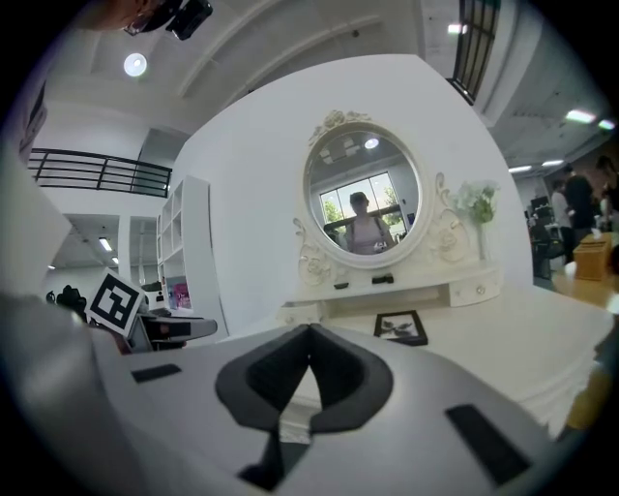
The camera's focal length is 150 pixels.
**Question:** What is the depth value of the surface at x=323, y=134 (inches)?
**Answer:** approximately 22.2 inches

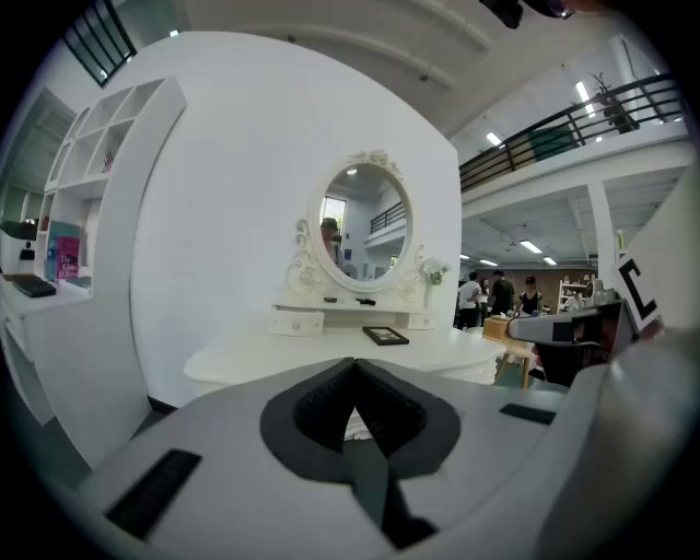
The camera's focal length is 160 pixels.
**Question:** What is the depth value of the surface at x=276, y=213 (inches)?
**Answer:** approximately 24.8 inches

